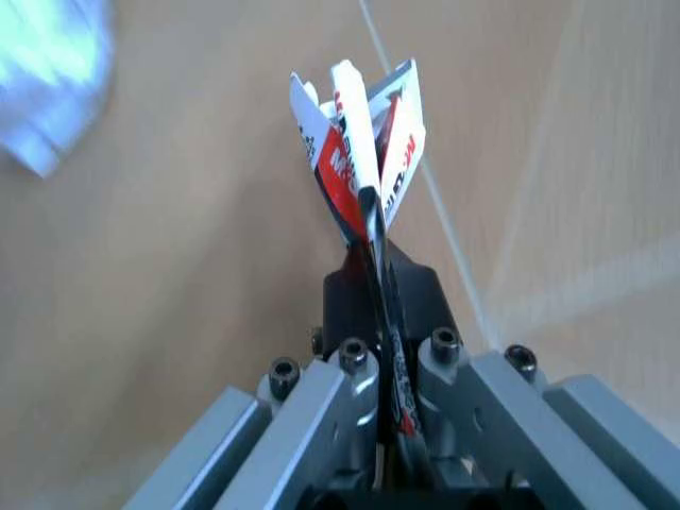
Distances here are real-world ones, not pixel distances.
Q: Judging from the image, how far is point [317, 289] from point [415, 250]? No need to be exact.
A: The distance is about 6 cm.
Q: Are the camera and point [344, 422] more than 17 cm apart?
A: no
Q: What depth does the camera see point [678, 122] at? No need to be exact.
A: Around 23 cm.
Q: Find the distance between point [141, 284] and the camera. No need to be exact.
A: Somewhere near 19 cm.
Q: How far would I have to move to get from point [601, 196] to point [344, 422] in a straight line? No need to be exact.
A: It comes to 21 cm.
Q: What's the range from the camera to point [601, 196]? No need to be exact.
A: About 21 cm.
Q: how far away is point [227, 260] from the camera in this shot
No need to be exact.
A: About 19 cm from the camera.
